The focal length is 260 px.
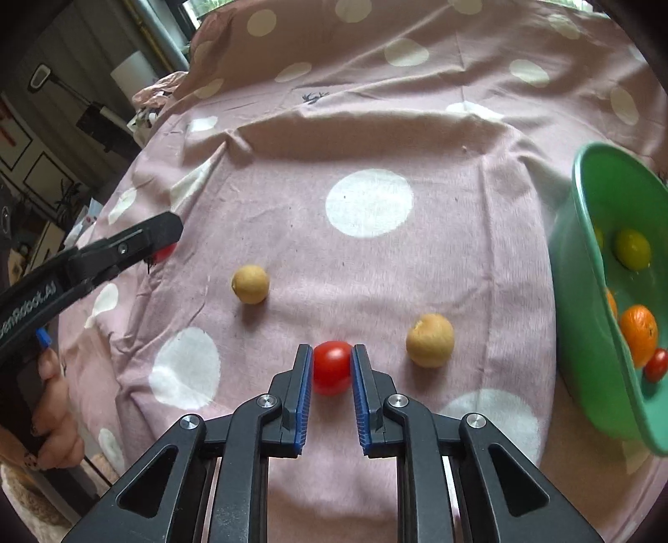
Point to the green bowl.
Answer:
(585, 293)

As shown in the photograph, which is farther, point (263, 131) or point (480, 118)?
point (263, 131)

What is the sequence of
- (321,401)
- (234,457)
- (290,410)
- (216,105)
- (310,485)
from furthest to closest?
(216,105)
(321,401)
(310,485)
(290,410)
(234,457)

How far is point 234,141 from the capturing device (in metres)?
0.227

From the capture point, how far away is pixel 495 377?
0.106 m

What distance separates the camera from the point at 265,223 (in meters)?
0.205

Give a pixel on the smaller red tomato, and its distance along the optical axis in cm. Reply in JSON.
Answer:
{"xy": [332, 368], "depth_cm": 12.0}

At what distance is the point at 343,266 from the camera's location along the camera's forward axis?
173 mm

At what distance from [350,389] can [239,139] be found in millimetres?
259

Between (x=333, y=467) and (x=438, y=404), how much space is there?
0.066 metres

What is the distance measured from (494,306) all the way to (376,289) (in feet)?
0.240

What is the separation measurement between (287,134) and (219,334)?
196mm

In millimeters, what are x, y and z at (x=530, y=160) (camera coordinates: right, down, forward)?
(150, -96, 135)

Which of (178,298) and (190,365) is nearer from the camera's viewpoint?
(190,365)

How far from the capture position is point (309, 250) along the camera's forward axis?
18.4cm

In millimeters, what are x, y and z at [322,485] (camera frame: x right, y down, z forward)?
(-5, 98, 99)

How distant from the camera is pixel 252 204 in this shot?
219 millimetres

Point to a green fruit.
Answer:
(633,249)

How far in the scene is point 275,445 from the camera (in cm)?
6.5

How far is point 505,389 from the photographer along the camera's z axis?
0.100 meters
